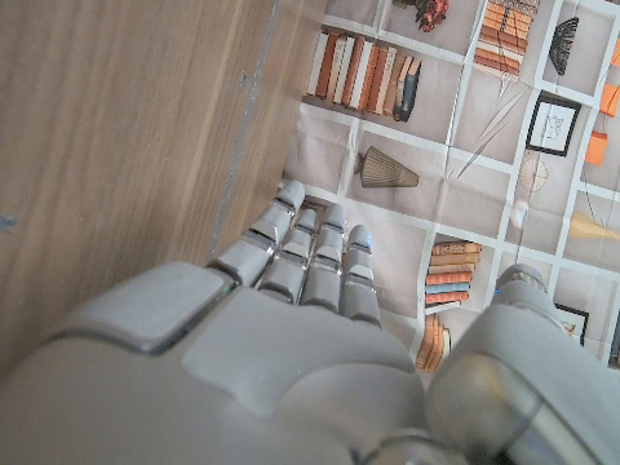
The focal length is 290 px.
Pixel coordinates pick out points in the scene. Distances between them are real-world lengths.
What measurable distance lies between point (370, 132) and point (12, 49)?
0.54m

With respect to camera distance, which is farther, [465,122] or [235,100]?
[465,122]

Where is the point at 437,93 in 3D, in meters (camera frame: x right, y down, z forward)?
(0.263, -0.262, 0.570)

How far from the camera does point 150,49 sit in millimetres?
167

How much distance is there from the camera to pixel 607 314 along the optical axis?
0.56m

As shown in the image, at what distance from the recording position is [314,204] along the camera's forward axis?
1.907ft

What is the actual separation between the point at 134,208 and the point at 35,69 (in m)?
0.08

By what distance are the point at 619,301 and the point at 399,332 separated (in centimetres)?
50.7

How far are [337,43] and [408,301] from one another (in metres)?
0.50

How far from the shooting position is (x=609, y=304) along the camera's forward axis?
0.56m

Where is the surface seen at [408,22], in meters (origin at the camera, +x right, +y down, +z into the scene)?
(0.202, -0.391, 0.573)

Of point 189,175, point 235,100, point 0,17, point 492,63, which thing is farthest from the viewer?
point 492,63

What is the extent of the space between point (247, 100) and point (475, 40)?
1.747 ft

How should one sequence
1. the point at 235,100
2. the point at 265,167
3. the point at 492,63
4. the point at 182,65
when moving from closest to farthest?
the point at 182,65, the point at 235,100, the point at 265,167, the point at 492,63

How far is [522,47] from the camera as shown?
0.56 metres

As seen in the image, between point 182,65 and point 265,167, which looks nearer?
point 182,65

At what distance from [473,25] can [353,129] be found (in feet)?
1.04

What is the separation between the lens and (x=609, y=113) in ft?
1.81

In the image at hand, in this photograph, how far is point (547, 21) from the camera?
55.5cm

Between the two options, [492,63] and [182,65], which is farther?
[492,63]

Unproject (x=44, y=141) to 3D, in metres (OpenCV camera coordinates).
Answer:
(-0.101, -0.032, 0.125)

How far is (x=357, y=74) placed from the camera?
57.8 centimetres

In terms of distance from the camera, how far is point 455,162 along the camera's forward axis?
1.871ft
